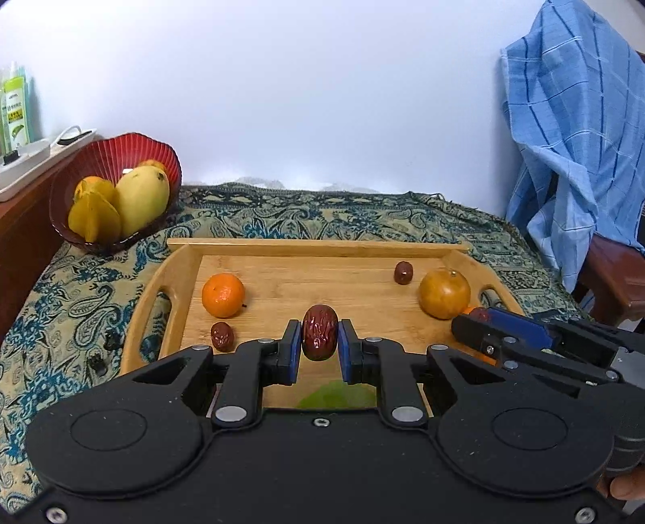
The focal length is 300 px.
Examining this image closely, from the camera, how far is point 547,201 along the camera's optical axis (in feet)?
1.919

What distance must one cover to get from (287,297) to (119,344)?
173 millimetres

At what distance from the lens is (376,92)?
528 millimetres

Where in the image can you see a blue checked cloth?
(572,133)

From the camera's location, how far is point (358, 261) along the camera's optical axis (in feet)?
1.155

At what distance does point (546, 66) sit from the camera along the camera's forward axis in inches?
17.26

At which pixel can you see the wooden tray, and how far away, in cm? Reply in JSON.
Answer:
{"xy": [314, 246], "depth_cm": 34.4}

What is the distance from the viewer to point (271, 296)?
292 mm

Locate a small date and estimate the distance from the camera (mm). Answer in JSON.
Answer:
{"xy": [221, 336], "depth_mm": 229}

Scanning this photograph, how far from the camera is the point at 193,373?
0.246 ft

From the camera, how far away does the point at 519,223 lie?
663 mm

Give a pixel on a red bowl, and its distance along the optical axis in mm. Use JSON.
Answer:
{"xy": [102, 159], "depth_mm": 390}

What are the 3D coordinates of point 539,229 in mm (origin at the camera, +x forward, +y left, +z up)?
(555, -501, 57)

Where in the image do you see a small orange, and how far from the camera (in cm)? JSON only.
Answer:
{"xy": [223, 294], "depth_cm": 25.0}

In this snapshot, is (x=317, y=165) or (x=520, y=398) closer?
(x=520, y=398)

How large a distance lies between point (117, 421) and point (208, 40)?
0.599m

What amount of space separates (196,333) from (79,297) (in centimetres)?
17.3

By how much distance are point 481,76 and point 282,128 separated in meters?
0.457

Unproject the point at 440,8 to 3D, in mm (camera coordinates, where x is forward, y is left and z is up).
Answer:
(418, -240, 497)

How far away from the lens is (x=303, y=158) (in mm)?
591

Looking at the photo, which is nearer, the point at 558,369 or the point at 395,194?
the point at 558,369

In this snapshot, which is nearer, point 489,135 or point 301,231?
point 301,231

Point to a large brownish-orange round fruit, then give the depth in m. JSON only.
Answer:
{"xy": [445, 294], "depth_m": 0.269}
